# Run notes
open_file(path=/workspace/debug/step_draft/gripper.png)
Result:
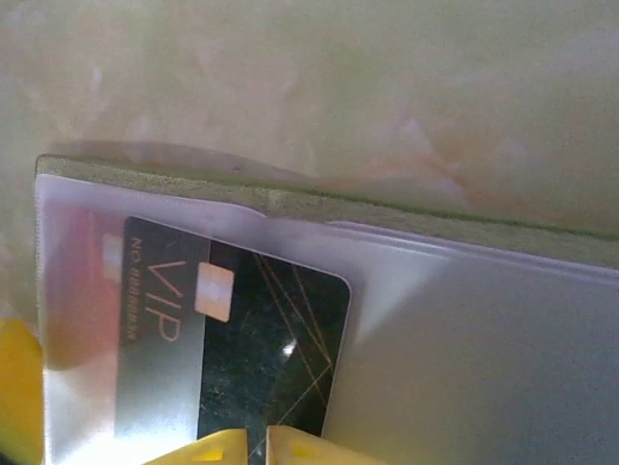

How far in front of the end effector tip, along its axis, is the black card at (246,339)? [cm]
1.4
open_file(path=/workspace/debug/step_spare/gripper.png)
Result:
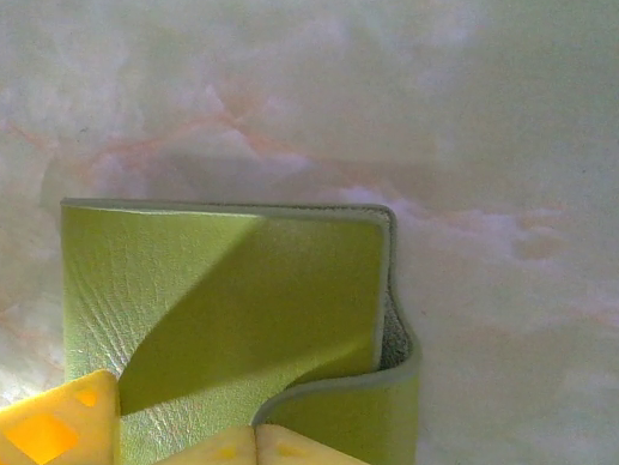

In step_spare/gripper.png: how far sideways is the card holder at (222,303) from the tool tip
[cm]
left by 0.7
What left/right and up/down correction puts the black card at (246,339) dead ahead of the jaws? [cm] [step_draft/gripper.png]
left by 0.2, up by 1.7
